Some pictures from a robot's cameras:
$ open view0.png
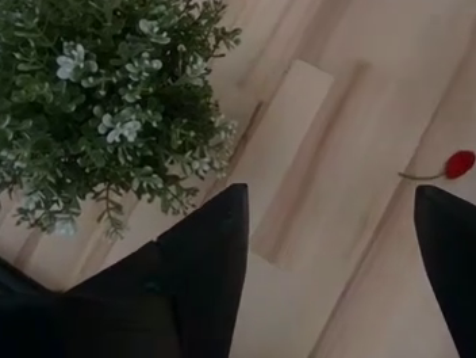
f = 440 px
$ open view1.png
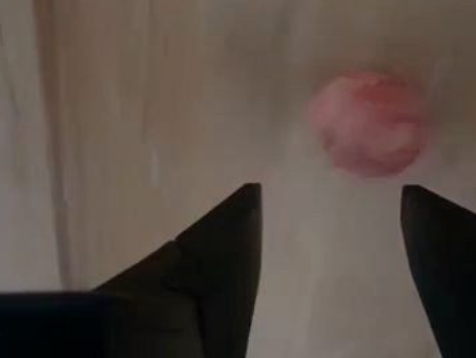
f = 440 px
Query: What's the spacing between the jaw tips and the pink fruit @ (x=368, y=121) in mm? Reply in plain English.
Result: The Euclidean distance from the gripper fingertips to the pink fruit @ (x=368, y=121) is 24 millimetres.
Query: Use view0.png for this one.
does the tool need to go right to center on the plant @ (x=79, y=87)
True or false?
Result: false
